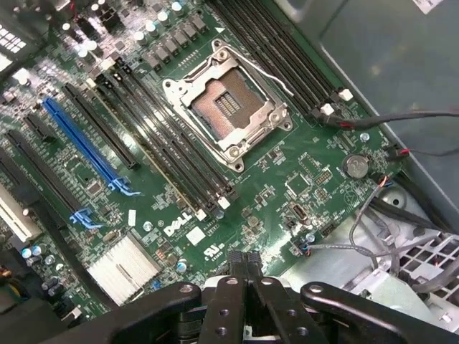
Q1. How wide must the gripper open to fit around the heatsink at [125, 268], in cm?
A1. Around 4.7 centimetres across.

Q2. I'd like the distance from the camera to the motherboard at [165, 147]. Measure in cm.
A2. I'd say 24.0 centimetres.

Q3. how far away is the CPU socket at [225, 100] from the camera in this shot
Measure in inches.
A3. Its depth is about 9.6 inches.

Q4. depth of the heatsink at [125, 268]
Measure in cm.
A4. Approximately 23.2 centimetres.

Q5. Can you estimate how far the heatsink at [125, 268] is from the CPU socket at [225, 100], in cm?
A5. Just about 16.5 centimetres.

